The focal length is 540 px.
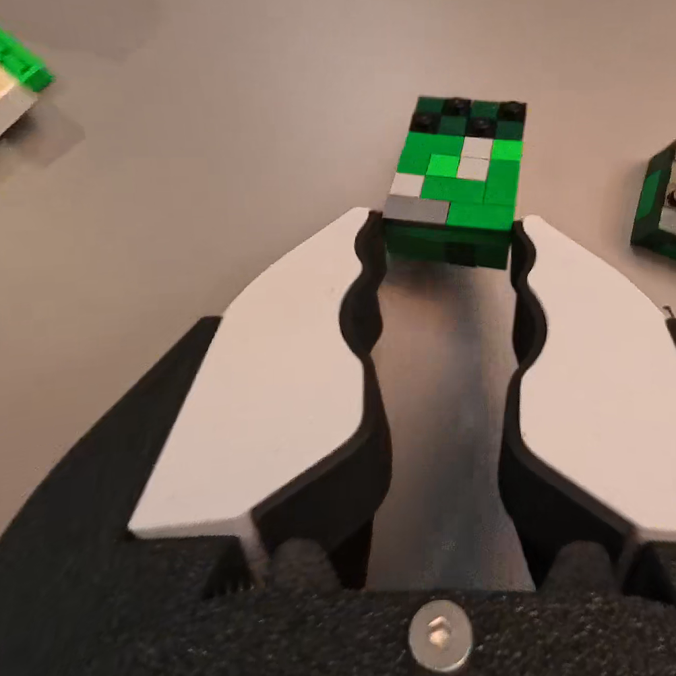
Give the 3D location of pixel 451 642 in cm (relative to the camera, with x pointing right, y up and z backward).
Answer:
(1.2, -2.8, -5.5)

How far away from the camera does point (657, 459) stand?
6.6 cm

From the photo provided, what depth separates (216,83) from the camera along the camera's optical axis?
0.558 feet

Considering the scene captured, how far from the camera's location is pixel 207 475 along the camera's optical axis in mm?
75

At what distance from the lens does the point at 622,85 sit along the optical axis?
16.5cm

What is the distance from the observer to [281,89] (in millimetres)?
169

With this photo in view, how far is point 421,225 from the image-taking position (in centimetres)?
12.8

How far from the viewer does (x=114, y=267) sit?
166 millimetres

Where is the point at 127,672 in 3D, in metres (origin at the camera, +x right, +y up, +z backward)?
(-0.017, -0.028, -0.056)

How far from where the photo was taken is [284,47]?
0.558 feet

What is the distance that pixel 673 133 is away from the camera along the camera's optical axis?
0.163 metres

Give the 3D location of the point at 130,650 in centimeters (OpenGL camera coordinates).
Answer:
(-1.7, -2.7, -5.8)
